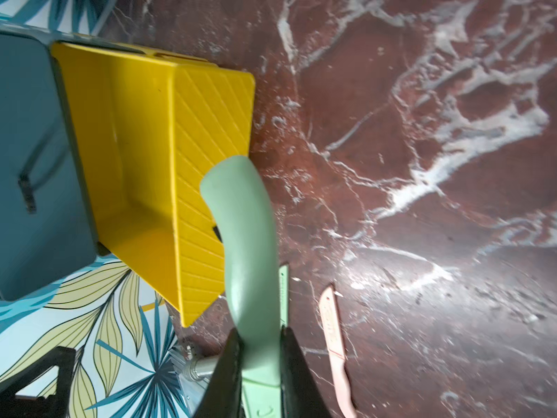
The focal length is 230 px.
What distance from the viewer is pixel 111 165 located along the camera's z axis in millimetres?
278

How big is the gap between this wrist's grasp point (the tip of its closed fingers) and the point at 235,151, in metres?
0.12

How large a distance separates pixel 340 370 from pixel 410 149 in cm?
24.6

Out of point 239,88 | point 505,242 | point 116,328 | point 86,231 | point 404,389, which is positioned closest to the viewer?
point 239,88

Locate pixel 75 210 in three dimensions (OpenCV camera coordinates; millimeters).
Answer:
(-181, 2, 194)

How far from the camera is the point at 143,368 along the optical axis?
0.61 metres

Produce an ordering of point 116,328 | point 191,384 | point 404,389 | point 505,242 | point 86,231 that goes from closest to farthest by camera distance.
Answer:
point 505,242, point 86,231, point 404,389, point 116,328, point 191,384

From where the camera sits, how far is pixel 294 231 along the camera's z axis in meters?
0.27

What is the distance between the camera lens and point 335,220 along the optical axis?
0.782ft

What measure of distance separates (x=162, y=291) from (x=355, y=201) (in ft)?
0.64

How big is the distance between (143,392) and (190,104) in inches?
30.37

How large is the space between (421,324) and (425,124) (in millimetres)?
162

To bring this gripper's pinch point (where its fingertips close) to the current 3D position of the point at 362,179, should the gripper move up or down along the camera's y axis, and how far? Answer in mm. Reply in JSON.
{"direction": "up", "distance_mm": 73}

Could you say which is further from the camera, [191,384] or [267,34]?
[191,384]

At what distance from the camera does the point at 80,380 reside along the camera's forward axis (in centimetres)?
49.6

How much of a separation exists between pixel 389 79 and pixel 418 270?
0.478 ft

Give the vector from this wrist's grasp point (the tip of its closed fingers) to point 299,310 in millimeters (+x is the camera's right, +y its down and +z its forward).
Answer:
(34, 72, 211)

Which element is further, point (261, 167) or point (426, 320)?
point (261, 167)

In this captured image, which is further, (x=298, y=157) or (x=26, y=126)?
(x=298, y=157)

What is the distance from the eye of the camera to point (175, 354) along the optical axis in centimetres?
65.3

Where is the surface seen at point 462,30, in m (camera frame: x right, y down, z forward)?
(0.111, -0.101, 0.151)

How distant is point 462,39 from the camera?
152mm

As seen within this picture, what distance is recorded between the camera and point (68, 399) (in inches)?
7.43

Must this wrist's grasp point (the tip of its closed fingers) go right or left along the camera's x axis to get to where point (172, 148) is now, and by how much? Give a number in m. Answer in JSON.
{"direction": "left", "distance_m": 0.049}

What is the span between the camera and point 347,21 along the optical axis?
18.0 cm

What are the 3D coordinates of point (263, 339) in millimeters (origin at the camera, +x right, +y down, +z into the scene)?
(-6, 43, 83)

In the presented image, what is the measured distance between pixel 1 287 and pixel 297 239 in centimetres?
26.3
